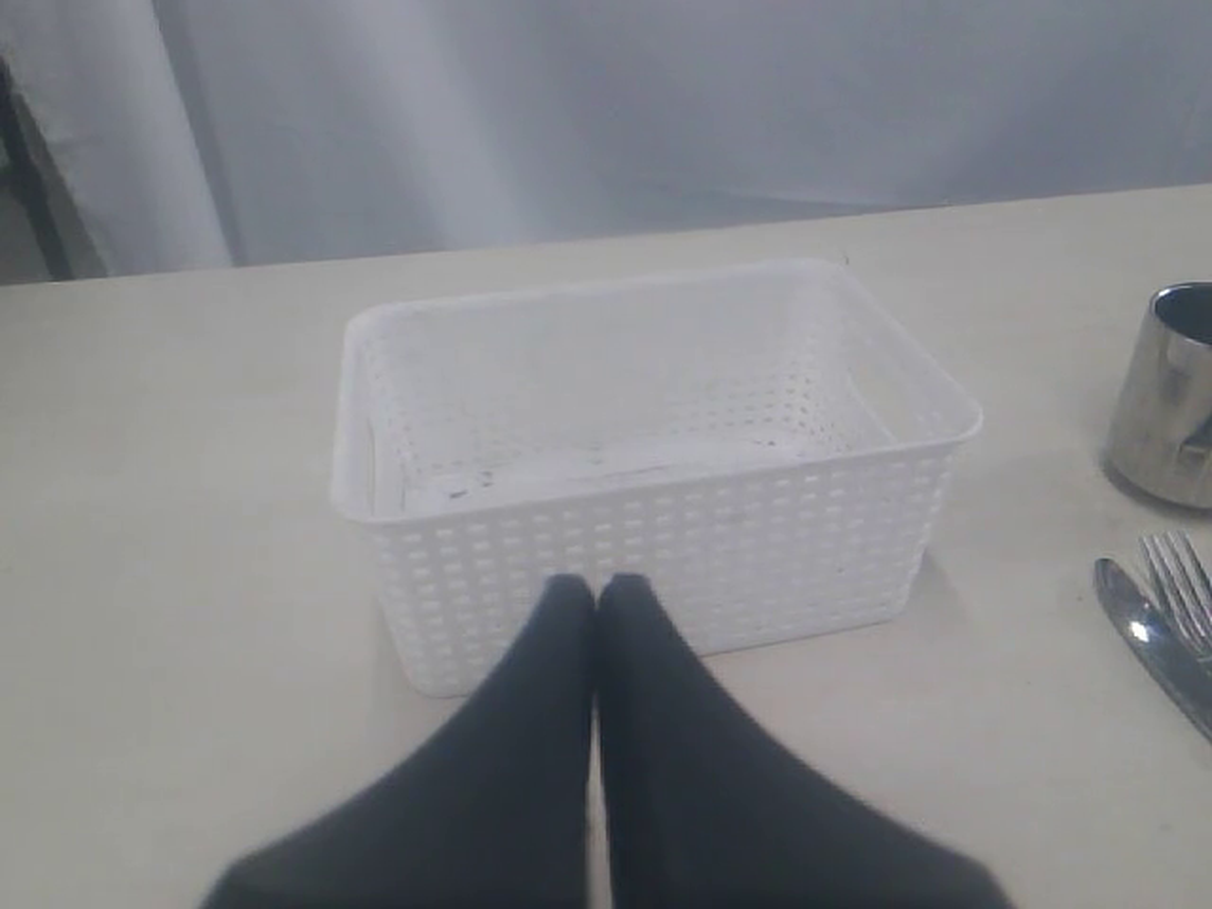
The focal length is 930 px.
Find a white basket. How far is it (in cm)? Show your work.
Location: (644, 550)
Endpoints: (336, 510), (970, 439)
Apparent size = √((970 - 336)² + (510 - 439)²) = 638 px
Physical size ≈ 20.0 cm
Depth = focal length · physical size / apparent size = 930 · 20.0 / 638 = 29.2 cm
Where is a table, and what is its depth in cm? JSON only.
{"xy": [173, 570], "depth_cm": 40.7}
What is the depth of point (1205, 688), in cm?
32.3
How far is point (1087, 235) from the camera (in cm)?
64.6
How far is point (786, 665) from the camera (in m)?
0.344
